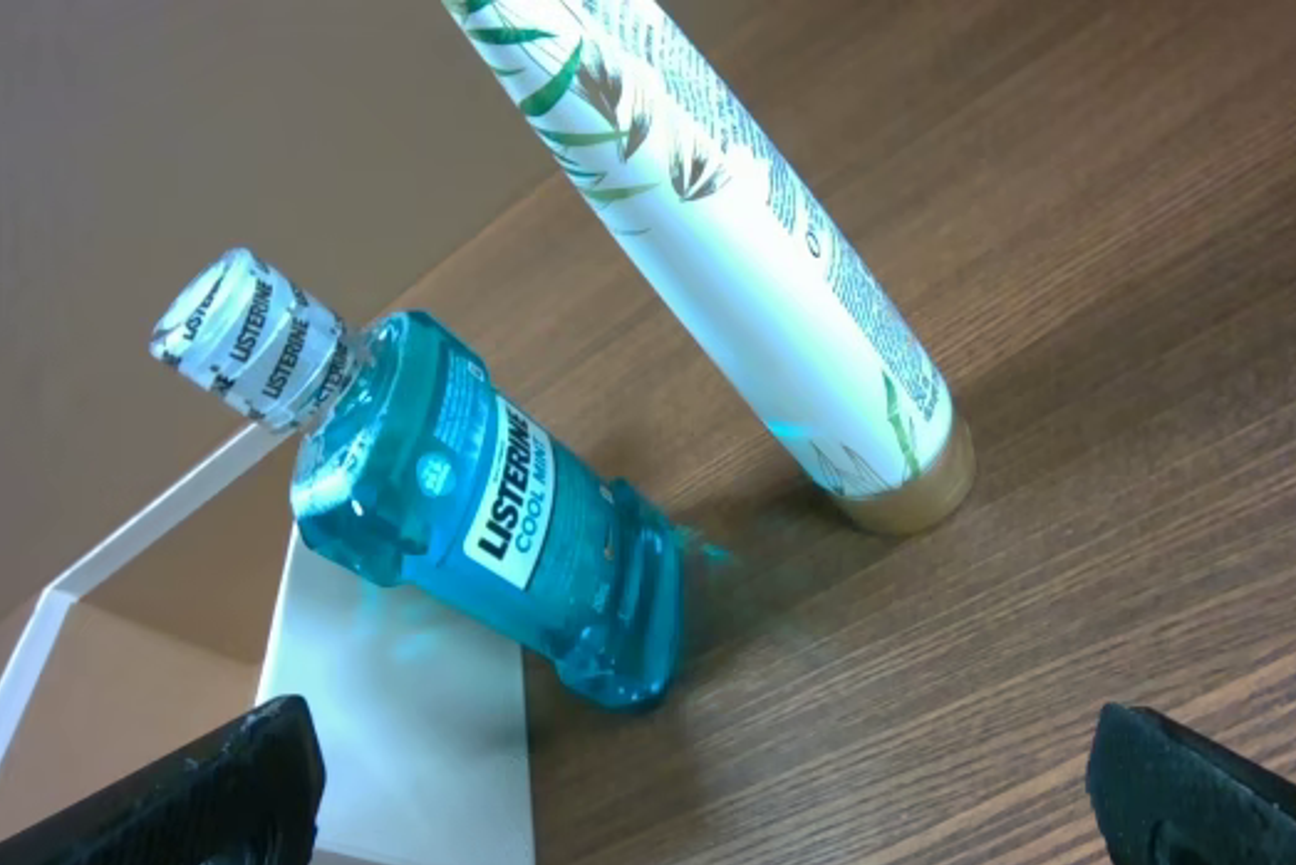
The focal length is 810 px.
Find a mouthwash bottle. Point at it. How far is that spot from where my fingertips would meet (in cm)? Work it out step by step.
Where the fingertips would meet: pixel (724, 738), depth ≈ 9.5 cm
Mouthwash bottle: pixel (449, 504), depth ≈ 20.6 cm
Ahead = object depth - fingertip depth = 20.6 - 9.5 = 11.1 cm
Right of the fingertips ≈ -7.1 cm
Down from the fingertips ≈ -1.9 cm
Distance = √(ahead² + right² + down²) = √(11.1² + (-7.1)² + (-1.9)²) = 13.3 cm
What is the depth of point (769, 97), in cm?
46.4
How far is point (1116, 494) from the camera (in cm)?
22.2
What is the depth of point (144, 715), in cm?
34.7
